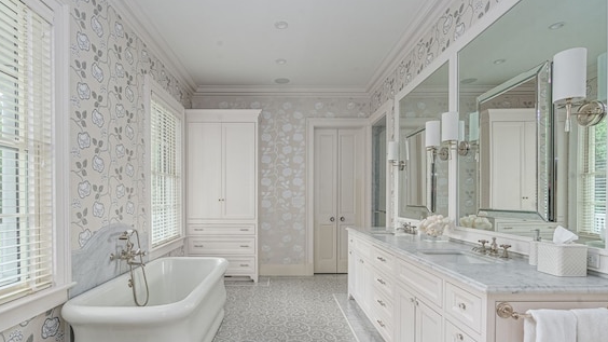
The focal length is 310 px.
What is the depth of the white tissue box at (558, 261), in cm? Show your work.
Opposite edges: (536, 258), (587, 258)
Actual span ~ 21.7 cm
Apparent span = 587 - 536 = 51 px
Distance = focal length * actual span / apparent span = 310 * 21.7 / 51 = 131.9 cm
